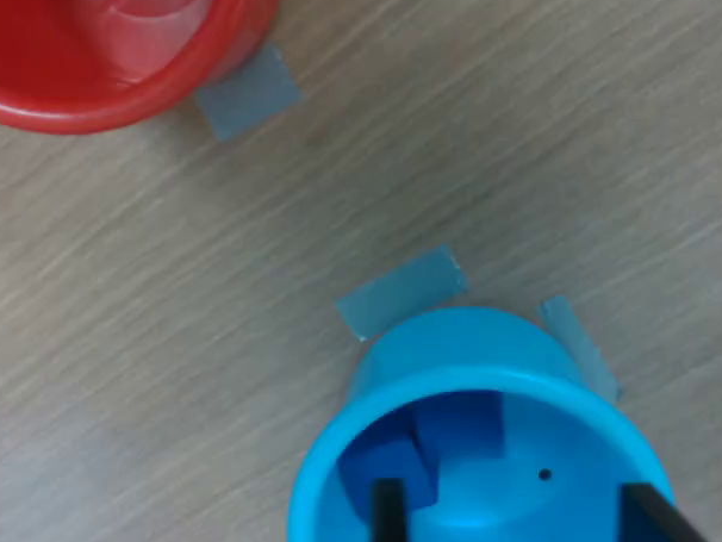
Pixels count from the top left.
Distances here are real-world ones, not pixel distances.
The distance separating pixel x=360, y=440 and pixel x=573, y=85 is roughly 5.1 in.
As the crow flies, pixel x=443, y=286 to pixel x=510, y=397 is 1.8 in.
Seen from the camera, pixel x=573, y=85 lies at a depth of 8.9 in.
